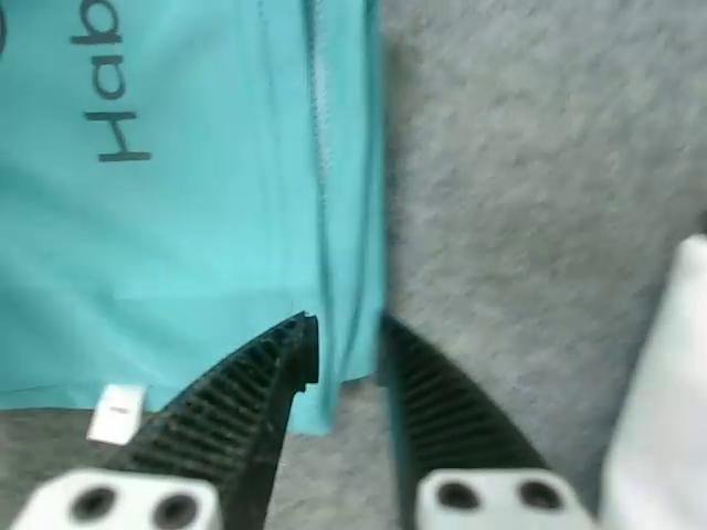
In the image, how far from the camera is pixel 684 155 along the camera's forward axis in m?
0.164

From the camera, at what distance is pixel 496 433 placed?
3.53 inches

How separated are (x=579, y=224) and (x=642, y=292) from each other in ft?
0.106

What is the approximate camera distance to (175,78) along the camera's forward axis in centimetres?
15.9

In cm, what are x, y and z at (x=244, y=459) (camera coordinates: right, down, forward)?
(-1.7, 3.3, 8.4)

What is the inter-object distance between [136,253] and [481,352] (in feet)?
0.416

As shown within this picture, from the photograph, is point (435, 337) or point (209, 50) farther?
point (435, 337)

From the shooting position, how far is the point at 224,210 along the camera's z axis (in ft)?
0.563

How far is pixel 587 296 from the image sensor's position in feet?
0.570

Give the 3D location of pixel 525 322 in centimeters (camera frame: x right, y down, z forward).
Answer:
(6.3, 2.2, 17.7)

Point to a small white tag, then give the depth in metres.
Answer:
(114, 414), 0.192 metres

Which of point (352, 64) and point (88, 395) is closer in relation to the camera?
point (352, 64)

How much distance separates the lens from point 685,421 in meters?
0.132

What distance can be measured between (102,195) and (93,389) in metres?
0.074

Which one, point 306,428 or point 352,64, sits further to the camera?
point 306,428

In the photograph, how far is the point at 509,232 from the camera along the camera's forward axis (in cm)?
17.1

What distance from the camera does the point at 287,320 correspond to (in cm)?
12.8

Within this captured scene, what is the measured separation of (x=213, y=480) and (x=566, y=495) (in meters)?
0.054
